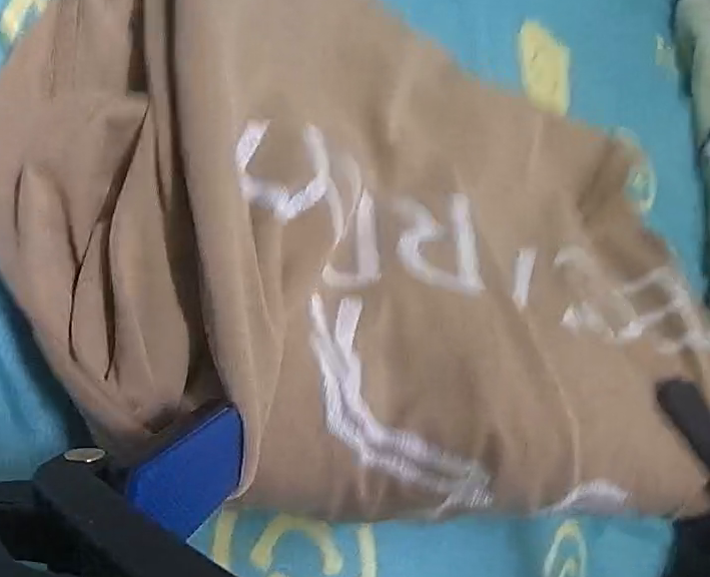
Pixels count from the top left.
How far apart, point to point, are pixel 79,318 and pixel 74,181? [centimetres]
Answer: I get 3.9 cm.
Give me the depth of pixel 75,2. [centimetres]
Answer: Estimated at 21.1 cm.
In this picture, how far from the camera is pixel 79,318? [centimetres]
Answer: Its depth is about 19.0 cm.
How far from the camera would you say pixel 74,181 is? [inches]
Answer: The depth is 7.9 in.
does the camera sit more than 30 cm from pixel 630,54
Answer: yes
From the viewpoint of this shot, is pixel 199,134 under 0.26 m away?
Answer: yes
